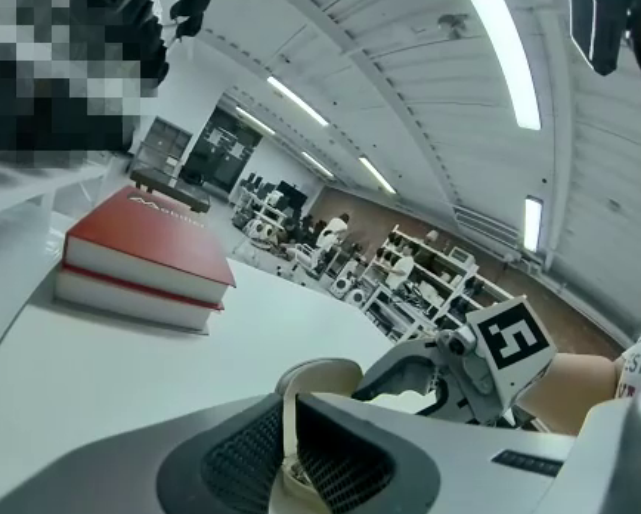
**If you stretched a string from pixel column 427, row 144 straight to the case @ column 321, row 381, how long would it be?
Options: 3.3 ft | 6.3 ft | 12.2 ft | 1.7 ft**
12.2 ft

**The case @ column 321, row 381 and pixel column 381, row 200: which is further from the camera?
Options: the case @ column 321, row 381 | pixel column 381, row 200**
pixel column 381, row 200

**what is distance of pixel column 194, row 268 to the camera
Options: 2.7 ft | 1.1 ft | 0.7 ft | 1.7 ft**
0.7 ft

